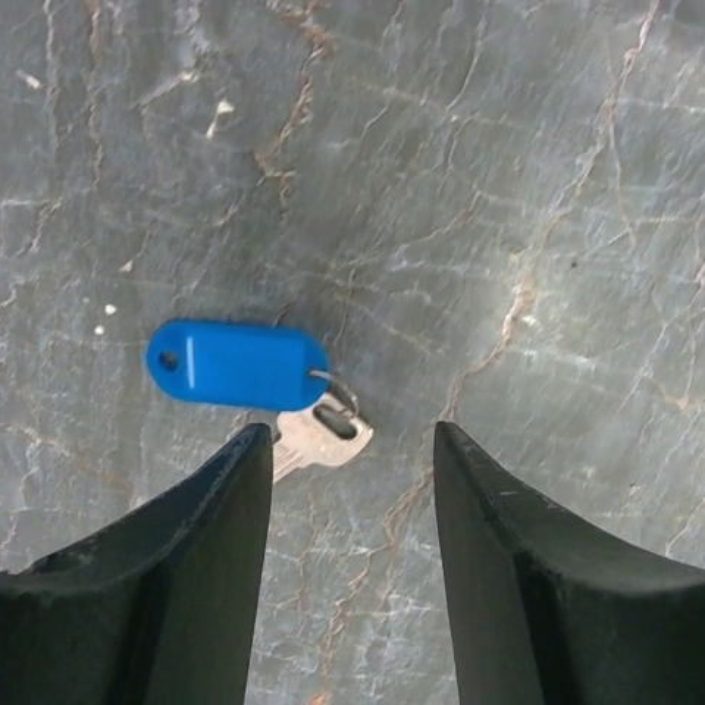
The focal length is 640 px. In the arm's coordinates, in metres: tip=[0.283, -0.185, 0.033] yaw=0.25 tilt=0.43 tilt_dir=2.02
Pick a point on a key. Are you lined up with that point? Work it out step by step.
Key: at (310, 444)
Where the gripper would land: (358, 383)
Gap right in the image: about -0.013 m
Gap up in the image: about -0.019 m
Image right, in the arm's axes = (cos(yaw), sin(yaw)) = (cos(0.25), sin(0.25)) = (0.969, 0.247)
Image up, in the arm's axes = (-sin(yaw), cos(yaw)) = (-0.247, 0.969)
Move = gap right * image right + gap up * image up = -0.013 * (0.969, 0.247) + (-0.019) * (-0.247, 0.969) = (-0.008, -0.022) m
Target = tip + move = (0.283, -0.185) + (-0.008, -0.022) = (0.275, -0.207) m
Distance to move = sqrt((-0.008)^2 + (-0.022)^2) = 0.023 m
Lined up (within 0.02 m)? 0.023 >= 0.02, so no
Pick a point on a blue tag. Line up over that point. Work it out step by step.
Blue tag: at (221, 363)
Where the gripper would land: (358, 383)
Gap right in the image: about -0.034 m
Gap up in the image: about 0.010 m
Image right, in the arm's axes = (cos(yaw), sin(yaw)) = (cos(0.25), sin(0.25)) = (0.969, 0.247)
Image up, in the arm's axes = (-sin(yaw), cos(yaw)) = (-0.247, 0.969)
Move = gap right * image right + gap up * image up = -0.034 * (0.969, 0.247) + 0.010 * (-0.247, 0.969) = (-0.035, 0.001) m
Target = tip + move = (0.283, -0.185) + (-0.035, 0.001) = (0.248, -0.184) m
Distance to move = sqrt((-0.035)^2 + 0.001^2) = 0.035 m
Lined up before the move (within 0.02 m)? 0.035 >= 0.02, so no
